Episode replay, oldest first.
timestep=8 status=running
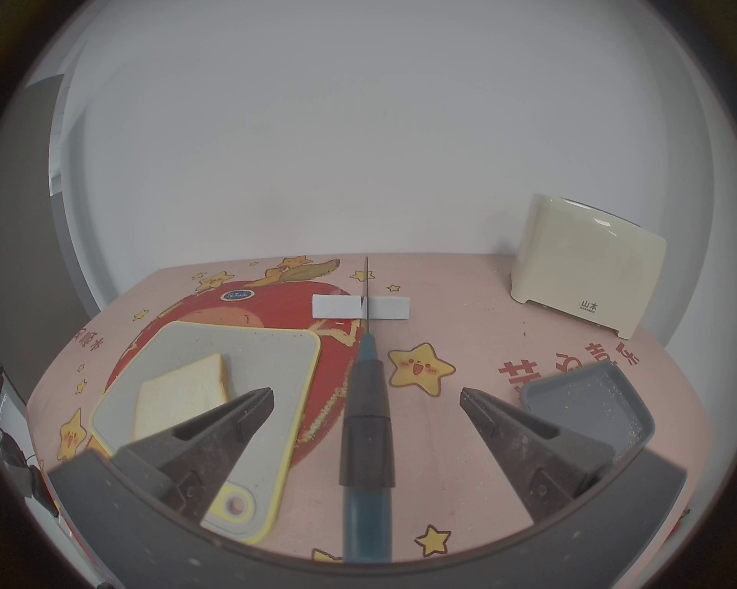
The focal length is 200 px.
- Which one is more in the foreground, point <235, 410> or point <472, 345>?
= point <235, 410>
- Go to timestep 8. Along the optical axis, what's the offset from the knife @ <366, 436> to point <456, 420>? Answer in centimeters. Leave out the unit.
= 5.3
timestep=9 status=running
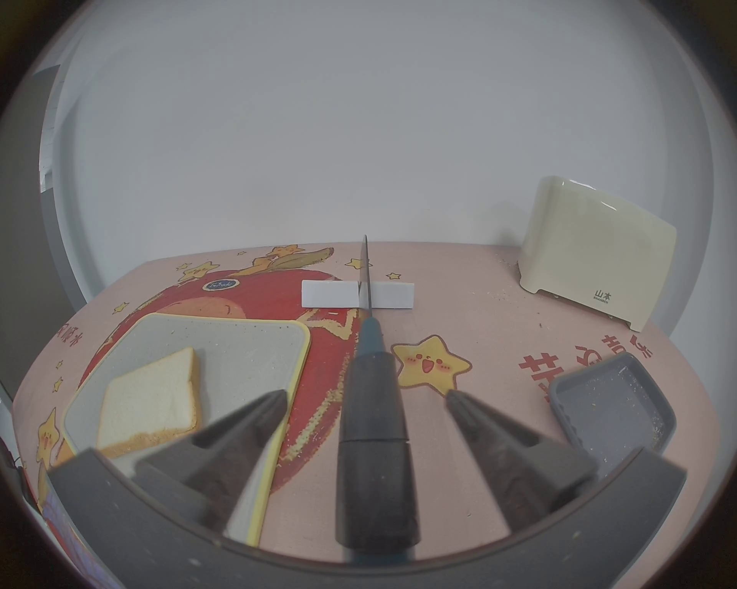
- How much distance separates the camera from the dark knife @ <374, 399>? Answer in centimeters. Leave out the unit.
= 6.7
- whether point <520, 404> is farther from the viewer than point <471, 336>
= No.
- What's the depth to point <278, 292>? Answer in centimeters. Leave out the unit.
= 23.6
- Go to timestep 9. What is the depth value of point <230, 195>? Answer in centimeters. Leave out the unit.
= 33.7
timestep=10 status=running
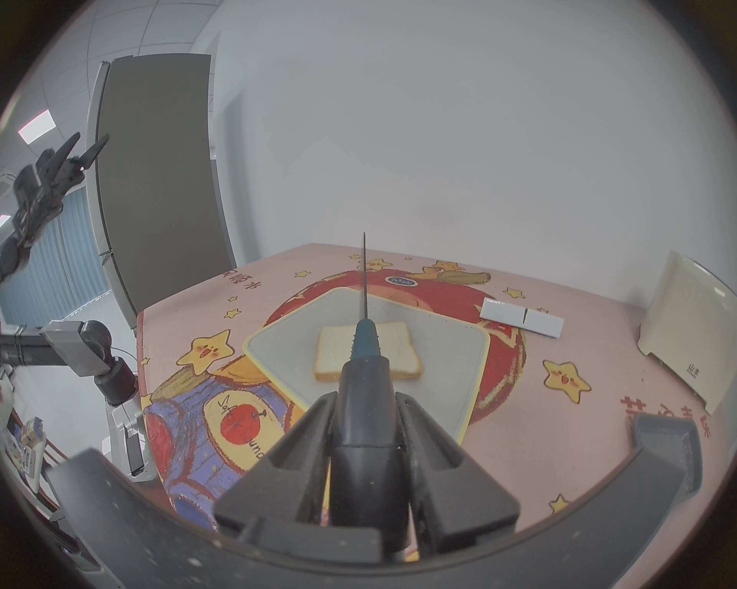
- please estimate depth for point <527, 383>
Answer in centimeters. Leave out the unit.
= 15.4
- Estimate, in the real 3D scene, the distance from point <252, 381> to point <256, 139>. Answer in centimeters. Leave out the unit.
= 96.8
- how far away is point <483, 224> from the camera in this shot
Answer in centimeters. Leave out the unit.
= 39.4
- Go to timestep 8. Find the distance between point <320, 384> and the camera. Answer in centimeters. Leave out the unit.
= 16.1
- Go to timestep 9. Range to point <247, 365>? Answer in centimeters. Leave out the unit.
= 13.7
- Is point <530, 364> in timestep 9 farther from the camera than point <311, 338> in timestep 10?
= No.
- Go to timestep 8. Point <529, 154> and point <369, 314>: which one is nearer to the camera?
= point <369, 314>
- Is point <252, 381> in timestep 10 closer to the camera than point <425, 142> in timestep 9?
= Yes.
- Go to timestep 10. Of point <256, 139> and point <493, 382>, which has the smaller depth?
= point <493, 382>
